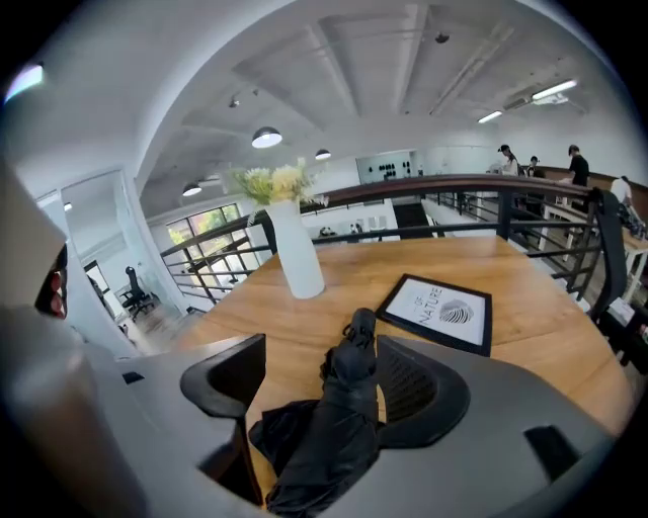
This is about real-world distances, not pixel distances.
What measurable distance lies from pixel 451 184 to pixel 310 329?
2.434ft

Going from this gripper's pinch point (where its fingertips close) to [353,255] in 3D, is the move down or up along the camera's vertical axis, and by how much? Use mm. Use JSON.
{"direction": "up", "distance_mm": 64}

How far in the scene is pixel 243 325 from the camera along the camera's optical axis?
0.34 metres

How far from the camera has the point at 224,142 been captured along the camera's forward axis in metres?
3.25

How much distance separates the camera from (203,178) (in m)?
3.74

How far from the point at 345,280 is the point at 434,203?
5682 mm

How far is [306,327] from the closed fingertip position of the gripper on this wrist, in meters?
0.21

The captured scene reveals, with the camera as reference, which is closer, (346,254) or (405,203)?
(346,254)

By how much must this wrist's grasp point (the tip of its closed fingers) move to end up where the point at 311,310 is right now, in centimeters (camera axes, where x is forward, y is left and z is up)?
(23.4, 2.0, -6.5)

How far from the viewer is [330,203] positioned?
708 millimetres

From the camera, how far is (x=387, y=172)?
20.238ft

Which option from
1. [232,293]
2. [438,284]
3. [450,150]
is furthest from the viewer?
[450,150]

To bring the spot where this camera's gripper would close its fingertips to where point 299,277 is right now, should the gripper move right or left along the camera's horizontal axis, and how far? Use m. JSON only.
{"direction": "left", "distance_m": 0.050}

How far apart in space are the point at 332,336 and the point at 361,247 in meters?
0.40

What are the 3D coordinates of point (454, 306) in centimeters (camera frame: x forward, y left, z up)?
(22.8, -24.5, -8.9)

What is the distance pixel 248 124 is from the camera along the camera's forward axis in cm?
302.8

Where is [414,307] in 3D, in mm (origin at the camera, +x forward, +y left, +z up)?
(257, -173, -91)

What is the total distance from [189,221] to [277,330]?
660.1cm

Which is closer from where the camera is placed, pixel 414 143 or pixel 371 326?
pixel 371 326

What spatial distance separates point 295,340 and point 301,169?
0.35 m

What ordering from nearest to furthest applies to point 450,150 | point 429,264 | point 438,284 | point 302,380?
point 302,380 < point 438,284 < point 429,264 < point 450,150

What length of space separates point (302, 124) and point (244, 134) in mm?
1932

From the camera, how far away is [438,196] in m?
3.88

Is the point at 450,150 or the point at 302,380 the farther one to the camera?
the point at 450,150

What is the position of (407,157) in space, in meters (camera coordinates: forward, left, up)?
(5.645, -3.807, 4.574)

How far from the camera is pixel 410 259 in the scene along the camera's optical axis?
1.398ft

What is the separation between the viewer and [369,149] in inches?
198.56
